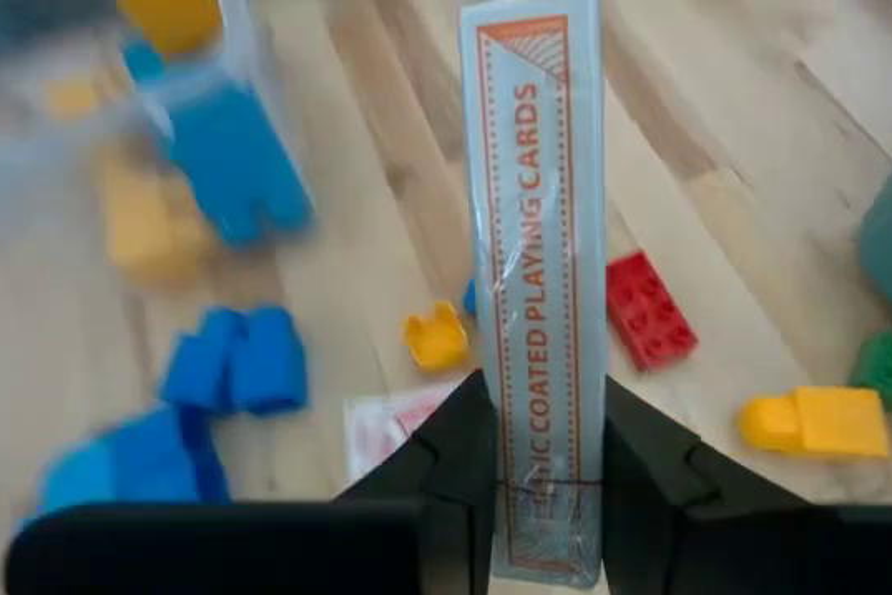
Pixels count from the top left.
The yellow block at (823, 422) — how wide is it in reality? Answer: 1.2 inches
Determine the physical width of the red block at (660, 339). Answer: 1.3 inches
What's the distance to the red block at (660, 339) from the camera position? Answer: 11.4 inches
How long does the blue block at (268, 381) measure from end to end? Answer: 2.4 inches
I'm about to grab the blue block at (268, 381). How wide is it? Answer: 1.5 inches
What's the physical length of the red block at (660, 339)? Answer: 2.5 inches
